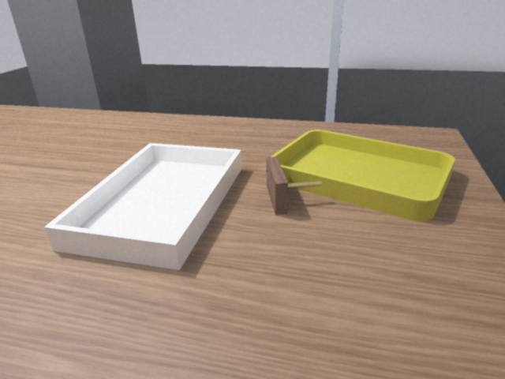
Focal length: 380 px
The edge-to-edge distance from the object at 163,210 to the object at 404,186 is 0.066 meters.
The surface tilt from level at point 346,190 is 90°.
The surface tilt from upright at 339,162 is 90°.
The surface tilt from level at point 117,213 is 0°.
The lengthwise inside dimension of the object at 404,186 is 0.309 meters.
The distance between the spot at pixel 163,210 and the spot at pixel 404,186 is 0.453 meters.
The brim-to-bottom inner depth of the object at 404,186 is 0.033 meters.
